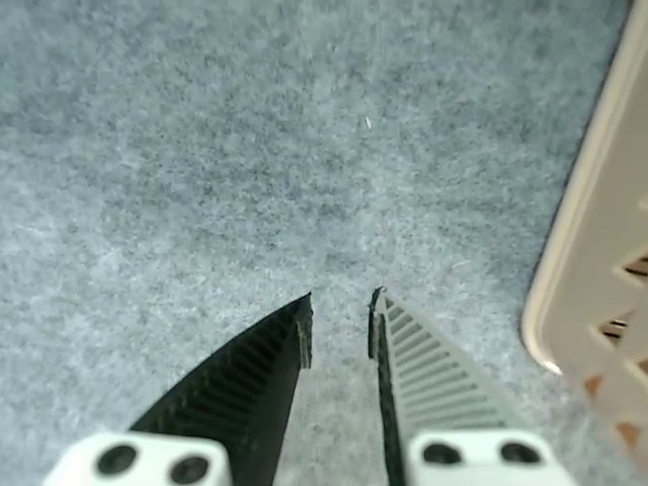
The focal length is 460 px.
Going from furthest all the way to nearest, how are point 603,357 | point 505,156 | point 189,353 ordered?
point 189,353 > point 505,156 > point 603,357

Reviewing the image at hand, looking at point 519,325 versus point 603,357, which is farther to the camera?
point 519,325

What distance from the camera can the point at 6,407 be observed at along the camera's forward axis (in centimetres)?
15.1

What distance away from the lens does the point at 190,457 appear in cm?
6.9

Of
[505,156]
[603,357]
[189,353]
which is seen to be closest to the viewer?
[603,357]

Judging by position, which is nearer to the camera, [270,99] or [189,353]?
[270,99]

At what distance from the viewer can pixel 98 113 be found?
12.2 cm

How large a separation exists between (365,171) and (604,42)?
0.218 ft

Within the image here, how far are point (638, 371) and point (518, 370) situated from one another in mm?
54

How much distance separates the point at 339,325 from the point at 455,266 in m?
0.038

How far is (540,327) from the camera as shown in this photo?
0.130 meters

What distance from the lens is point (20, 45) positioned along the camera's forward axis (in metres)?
0.117

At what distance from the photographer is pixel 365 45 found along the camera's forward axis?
11.5 centimetres

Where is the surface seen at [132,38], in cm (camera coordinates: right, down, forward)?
(-4.8, -5.2, 11.6)

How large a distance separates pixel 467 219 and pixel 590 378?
0.049 metres

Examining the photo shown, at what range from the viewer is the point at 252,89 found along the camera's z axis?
0.119 meters

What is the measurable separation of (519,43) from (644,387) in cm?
8.2

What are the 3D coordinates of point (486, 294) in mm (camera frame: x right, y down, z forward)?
(48, 15, 134)

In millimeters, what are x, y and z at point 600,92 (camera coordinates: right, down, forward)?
(70, -38, 116)

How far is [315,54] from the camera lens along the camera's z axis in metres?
0.116

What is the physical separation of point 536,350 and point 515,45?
0.084 meters

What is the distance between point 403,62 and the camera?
0.116 m

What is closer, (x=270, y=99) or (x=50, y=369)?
(x=270, y=99)
